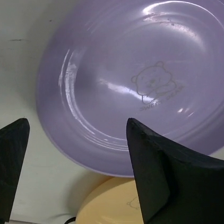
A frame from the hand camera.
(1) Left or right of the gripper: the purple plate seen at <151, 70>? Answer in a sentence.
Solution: Relative to the end effector, the purple plate seen at <151, 70> falls on the right.
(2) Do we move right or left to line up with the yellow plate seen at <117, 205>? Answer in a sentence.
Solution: The yellow plate seen at <117, 205> lies to the gripper's right.
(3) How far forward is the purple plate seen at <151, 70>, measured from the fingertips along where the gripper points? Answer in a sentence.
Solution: For the fingertips to be even with the purple plate seen at <151, 70>, the arm must advance 54 mm.
